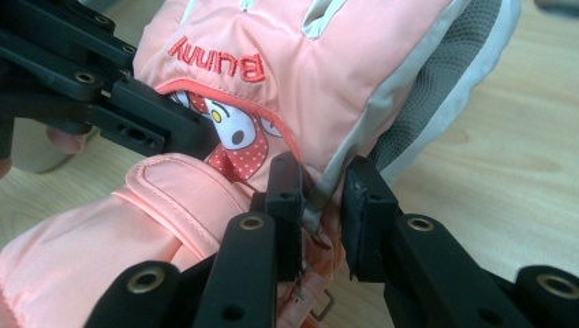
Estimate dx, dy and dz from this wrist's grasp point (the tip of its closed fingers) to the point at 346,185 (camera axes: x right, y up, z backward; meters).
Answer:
(0.009, 0.000, 0.020)

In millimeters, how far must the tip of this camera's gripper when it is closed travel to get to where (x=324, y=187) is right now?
17

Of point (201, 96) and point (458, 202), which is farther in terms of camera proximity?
point (458, 202)

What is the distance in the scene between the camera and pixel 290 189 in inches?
3.11

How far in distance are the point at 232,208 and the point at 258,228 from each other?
30 mm

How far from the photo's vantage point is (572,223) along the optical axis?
0.160 meters

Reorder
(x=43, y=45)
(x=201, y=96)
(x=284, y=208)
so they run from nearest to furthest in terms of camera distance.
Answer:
(x=284, y=208)
(x=201, y=96)
(x=43, y=45)

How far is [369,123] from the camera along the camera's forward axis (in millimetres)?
87

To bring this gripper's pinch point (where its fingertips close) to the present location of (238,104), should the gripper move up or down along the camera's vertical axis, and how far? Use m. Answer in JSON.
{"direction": "up", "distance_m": 0.026}

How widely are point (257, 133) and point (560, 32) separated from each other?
270 mm

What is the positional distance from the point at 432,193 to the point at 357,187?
0.123 metres

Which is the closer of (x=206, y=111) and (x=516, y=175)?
(x=206, y=111)

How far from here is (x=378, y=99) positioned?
8.2 cm

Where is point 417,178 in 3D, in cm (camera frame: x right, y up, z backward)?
(8.2, -0.9, -19.0)

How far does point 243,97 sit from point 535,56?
24.3 cm

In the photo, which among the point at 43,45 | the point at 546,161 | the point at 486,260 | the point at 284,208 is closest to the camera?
the point at 284,208

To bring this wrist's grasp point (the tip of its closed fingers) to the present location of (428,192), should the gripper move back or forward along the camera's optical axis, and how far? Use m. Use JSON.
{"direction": "forward", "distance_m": 0.071}

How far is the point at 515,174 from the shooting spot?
0.179 metres

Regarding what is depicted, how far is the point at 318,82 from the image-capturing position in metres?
0.087

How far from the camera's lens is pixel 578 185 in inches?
6.68

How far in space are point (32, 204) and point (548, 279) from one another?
32.1cm

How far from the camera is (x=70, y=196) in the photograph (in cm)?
24.0

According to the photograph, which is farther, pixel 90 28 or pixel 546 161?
pixel 546 161

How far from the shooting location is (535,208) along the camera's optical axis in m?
0.167

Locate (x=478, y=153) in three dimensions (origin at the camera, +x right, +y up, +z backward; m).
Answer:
(0.122, 0.006, -0.190)

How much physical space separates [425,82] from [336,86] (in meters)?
0.045

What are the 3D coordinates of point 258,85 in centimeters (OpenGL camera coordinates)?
(-1.0, 2.5, -9.5)
